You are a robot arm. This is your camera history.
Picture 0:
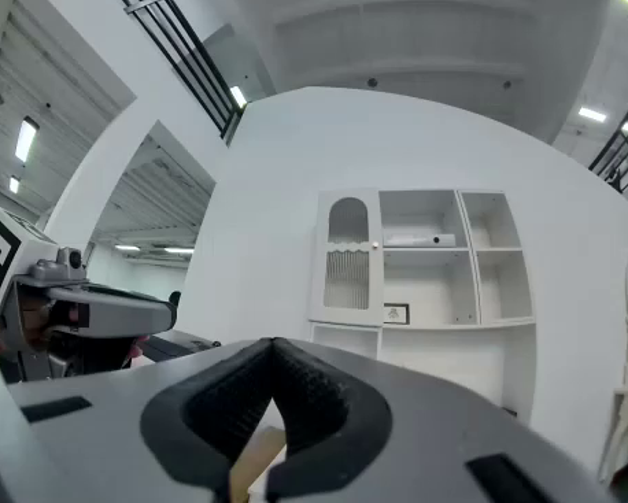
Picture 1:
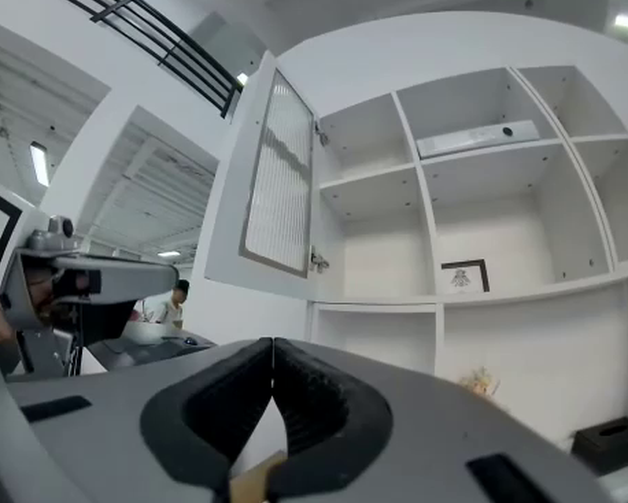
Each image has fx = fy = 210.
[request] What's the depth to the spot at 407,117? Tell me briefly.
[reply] The spot at 407,117 sits about 2.1 ft away.
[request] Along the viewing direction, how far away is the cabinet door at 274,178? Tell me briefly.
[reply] It's about 1.3 ft away.
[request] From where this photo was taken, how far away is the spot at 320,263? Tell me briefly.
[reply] Somewhere near 1.7 ft.
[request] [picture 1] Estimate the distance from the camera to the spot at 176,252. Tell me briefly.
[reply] Maybe 14.9 ft.
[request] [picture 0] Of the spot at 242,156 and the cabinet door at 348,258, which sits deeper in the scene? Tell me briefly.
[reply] The spot at 242,156 sits farther back.
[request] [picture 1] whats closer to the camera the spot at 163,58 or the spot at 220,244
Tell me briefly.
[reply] The spot at 220,244 is closer.
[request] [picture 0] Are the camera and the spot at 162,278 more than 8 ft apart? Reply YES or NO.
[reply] YES
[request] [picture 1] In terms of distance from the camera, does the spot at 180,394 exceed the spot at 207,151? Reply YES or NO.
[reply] NO
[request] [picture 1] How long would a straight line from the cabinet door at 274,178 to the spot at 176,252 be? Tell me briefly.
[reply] I get 17.6 ft.
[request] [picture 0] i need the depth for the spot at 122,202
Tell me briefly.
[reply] That's 7.6 ft.
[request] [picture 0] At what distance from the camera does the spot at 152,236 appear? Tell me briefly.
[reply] Roughly 11.1 ft.
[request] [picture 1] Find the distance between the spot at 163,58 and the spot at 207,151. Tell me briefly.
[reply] Straight line: 4.0 ft.
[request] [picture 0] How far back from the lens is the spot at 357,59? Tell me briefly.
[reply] Maybe 10.7 ft.
